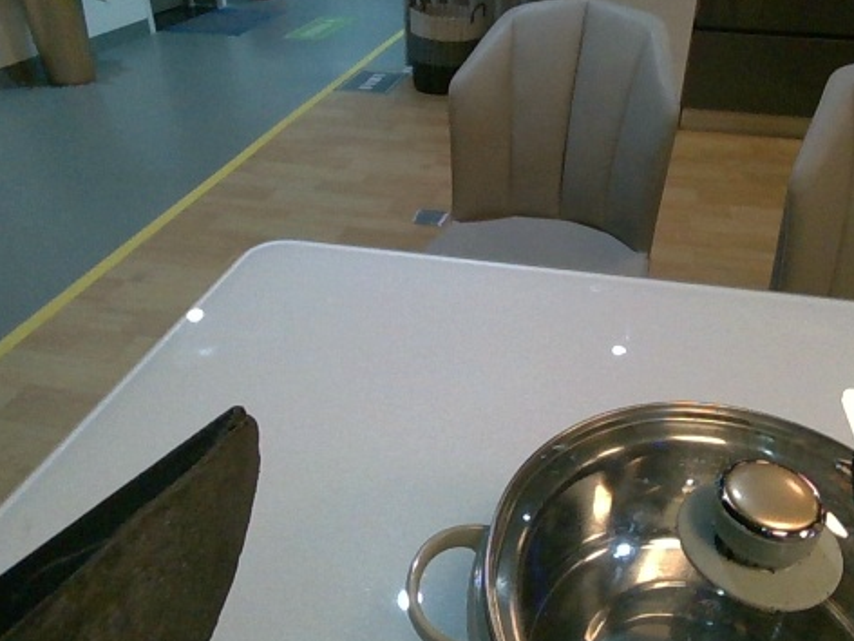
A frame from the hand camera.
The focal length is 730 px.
Pointing the fingers straight at the pot at <764, 603> calls for a shift of 0.10 metres to the right and 0.19 metres down.
The forward distance from the fingertips along the tool axis to the pot at <764, 603> is 0.11 metres.
